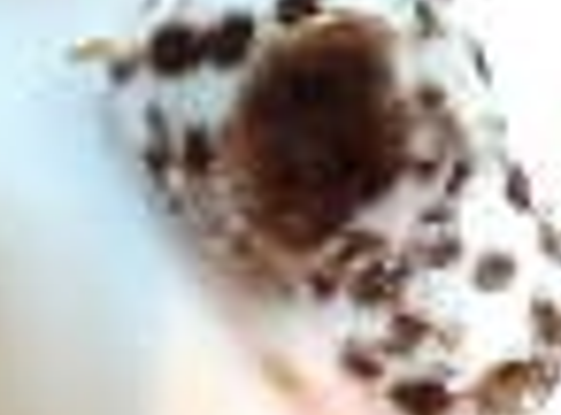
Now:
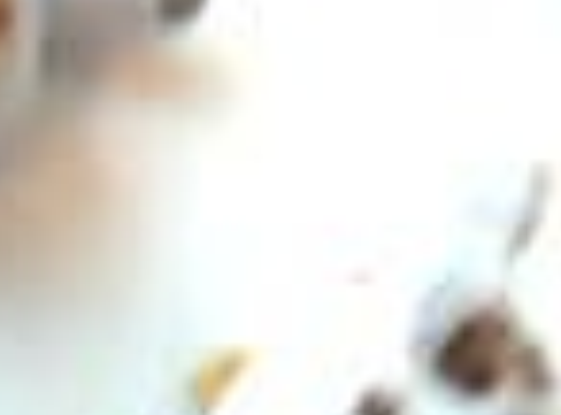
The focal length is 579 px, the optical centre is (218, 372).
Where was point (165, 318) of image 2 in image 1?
out of view
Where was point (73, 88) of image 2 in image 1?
out of view
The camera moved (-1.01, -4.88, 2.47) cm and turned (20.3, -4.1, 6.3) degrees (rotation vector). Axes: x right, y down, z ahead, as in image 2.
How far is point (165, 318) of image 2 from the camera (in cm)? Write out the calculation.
Same point in image 1: out of view, so can't triangulate
Depth ≈ 15.7 cm
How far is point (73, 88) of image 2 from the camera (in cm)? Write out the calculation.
Same point in image 1: out of view, so can't triangulate
Depth ≈ 17.3 cm
